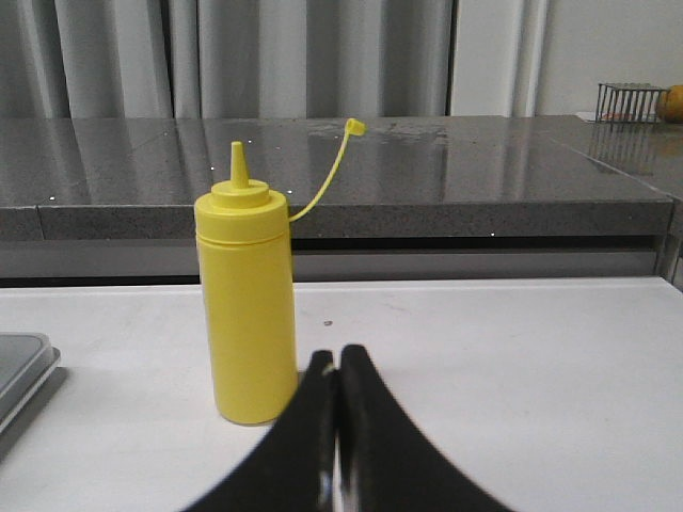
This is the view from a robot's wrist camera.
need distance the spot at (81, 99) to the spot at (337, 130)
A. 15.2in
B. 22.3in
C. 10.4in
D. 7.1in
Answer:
B
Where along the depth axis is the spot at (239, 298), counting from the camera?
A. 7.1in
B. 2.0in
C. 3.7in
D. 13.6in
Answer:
D
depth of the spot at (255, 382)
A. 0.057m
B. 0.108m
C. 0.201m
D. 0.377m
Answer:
D
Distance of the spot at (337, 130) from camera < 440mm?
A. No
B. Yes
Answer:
A
